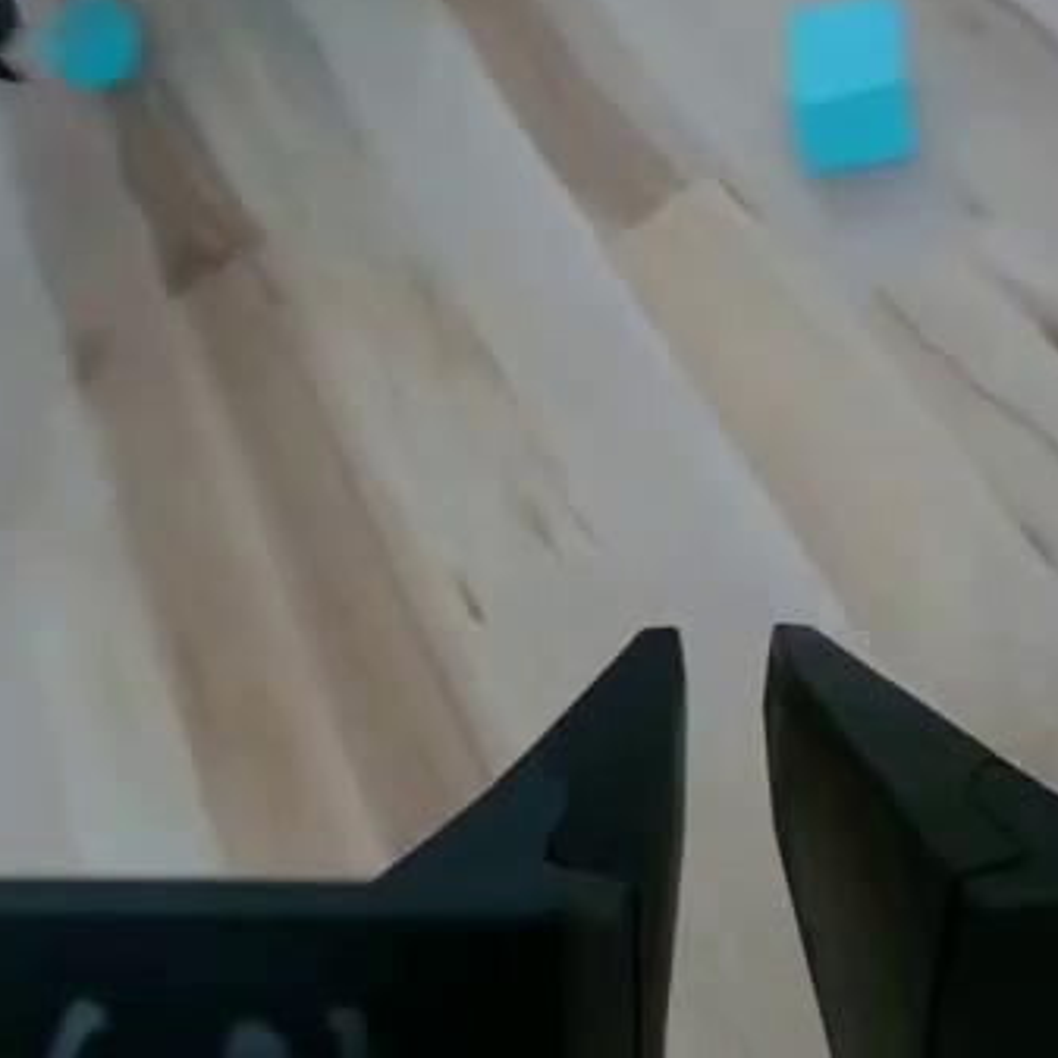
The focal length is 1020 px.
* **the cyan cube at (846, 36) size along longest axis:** 4.1 centimetres
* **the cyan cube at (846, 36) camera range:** 25.9 centimetres
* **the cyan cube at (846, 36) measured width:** 2.8 centimetres
